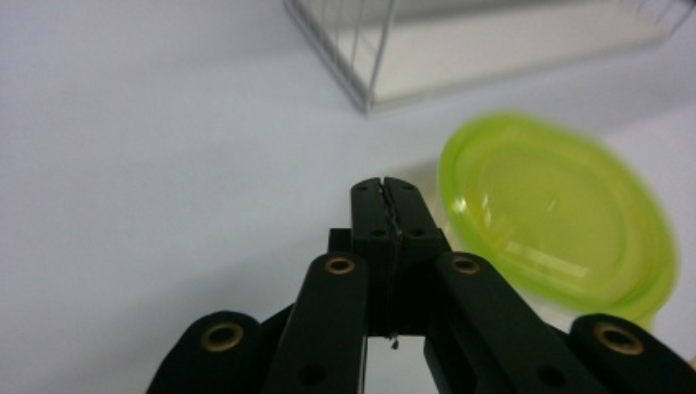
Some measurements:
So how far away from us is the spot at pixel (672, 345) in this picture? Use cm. 19.1 centimeters
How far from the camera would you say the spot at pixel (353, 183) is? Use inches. 8.8 inches
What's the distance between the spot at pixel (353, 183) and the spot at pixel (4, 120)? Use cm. 20.9 centimeters
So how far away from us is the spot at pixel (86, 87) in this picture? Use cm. 23.3 centimeters
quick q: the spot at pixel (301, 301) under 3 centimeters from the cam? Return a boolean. False
